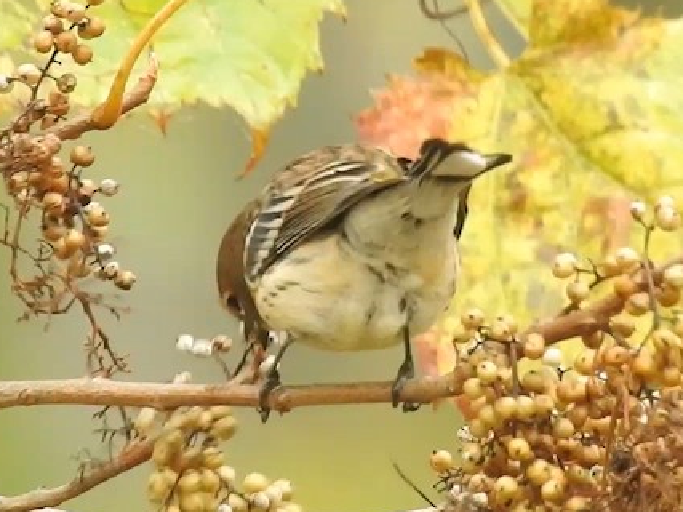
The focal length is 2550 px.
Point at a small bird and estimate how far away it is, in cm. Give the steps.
Pixel: (351, 248)
Edges: (235, 316), (507, 156)
Size in pixels = sqrt((507 - 235)^2 + (316 - 156)^2) = 316 px
True size: about 8.1 cm
Depth = focal length * true size / size in pixels = 2550 * 8.1 / 316 = 65.4 cm
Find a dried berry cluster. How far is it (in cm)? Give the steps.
Pixel: (51, 170)
Edges: (51, 4), (58, 311)
Size in pixels = sqrt((58 - 51)^2 + (311 - 4)^2) = 307 px
True size: about 7.0 cm
Depth = focal length * true size / size in pixels = 2550 * 7.0 / 307 = 58.1 cm
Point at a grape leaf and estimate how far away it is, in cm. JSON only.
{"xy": [616, 154], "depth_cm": 68.2}
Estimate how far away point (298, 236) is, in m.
0.67
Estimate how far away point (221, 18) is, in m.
0.66
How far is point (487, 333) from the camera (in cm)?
56.3
